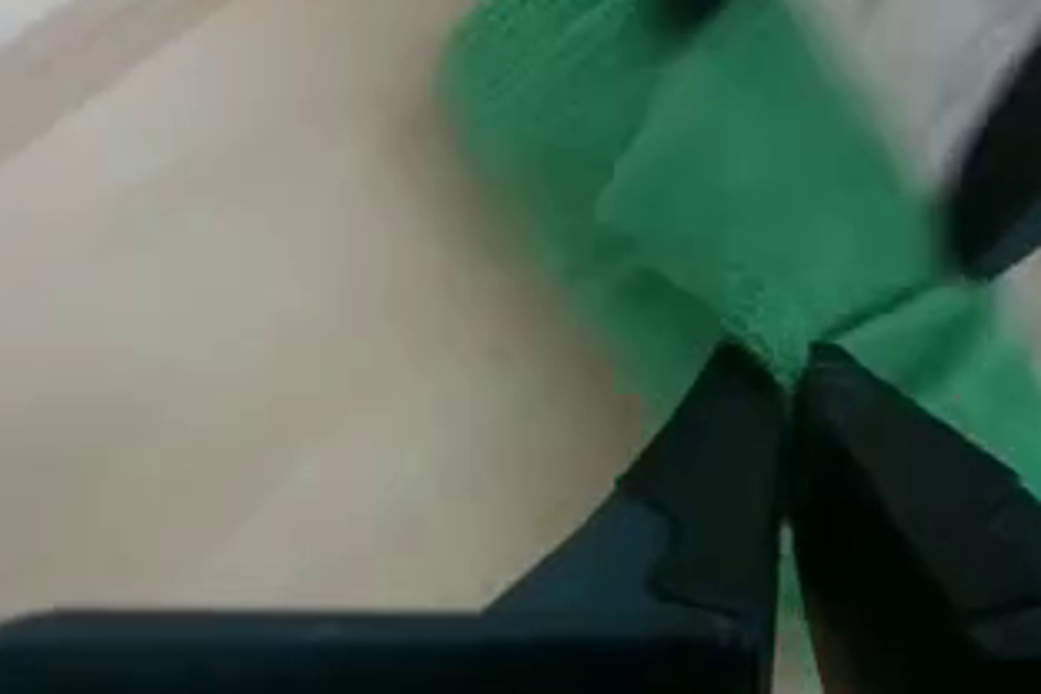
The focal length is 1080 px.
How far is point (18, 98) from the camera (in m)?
0.105
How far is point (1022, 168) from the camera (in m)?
0.128
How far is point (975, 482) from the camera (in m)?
0.073
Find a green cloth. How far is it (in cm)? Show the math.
Location: (682, 158)
Endpoints: (649, 398), (916, 198)
Apparent span = √((916 - 649)² + (398 - 198)²) = 334 px
Actual span ≈ 4.0 cm
Depth = focal length · actual span / apparent span = 1080 · 4.0 / 334 = 12.9 cm
